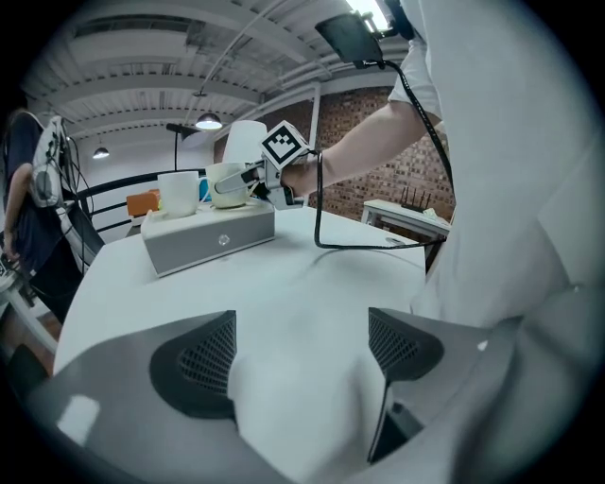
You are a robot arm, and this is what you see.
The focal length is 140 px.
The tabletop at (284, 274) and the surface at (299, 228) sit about 211 millimeters from each other.
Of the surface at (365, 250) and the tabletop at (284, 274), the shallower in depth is the tabletop at (284, 274).
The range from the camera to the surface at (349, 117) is 1828 millimeters.
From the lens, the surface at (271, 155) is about 223 millimeters away.
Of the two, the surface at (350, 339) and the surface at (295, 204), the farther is the surface at (295, 204).
